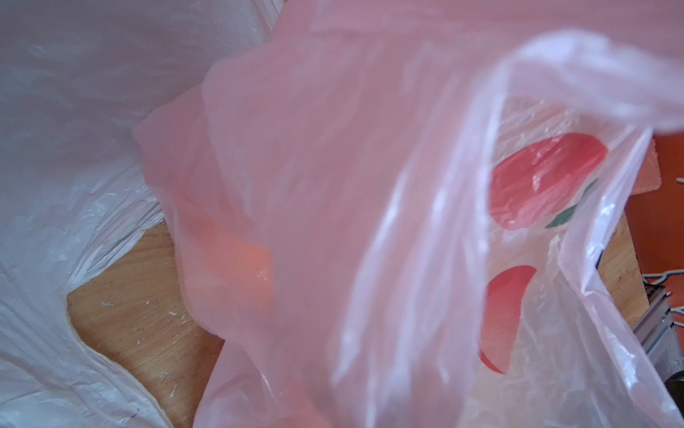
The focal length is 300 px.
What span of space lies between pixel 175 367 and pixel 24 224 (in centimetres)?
12.9

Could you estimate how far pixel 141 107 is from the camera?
24.1cm

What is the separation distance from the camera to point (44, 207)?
226mm

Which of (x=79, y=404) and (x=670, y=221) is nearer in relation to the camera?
(x=79, y=404)

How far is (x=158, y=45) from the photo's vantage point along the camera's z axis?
0.250 m

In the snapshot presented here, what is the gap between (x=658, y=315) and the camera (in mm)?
540

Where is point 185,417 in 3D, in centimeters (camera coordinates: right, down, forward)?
(-11.3, 14.1, 24.7)

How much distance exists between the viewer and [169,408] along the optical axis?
0.244 metres

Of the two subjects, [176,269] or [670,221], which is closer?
[176,269]

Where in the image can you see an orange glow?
[244, 257]

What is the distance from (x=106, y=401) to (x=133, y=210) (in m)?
0.121

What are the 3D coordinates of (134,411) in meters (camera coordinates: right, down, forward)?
(-0.141, 0.129, 0.236)

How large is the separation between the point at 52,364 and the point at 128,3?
23.6 centimetres

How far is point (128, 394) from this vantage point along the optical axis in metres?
0.236

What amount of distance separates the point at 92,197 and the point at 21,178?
0.120ft

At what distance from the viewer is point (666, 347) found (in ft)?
1.765

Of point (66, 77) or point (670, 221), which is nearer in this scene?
point (66, 77)

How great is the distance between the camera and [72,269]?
0.759 ft
